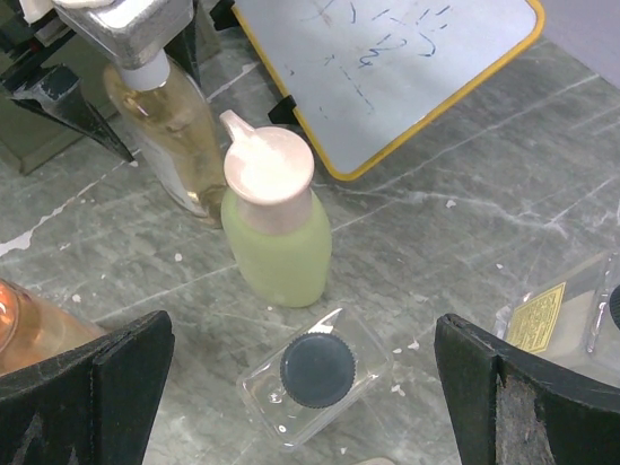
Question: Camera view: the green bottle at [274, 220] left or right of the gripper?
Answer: left

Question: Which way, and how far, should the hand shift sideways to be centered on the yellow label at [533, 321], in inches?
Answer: 6.0 to the right

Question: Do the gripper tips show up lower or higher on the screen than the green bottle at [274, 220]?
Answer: lower

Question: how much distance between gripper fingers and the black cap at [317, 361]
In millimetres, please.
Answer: 63

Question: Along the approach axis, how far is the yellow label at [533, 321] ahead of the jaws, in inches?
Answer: 3.4

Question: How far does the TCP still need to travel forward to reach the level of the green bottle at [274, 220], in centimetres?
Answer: 9.7

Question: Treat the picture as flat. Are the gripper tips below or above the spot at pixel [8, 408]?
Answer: above

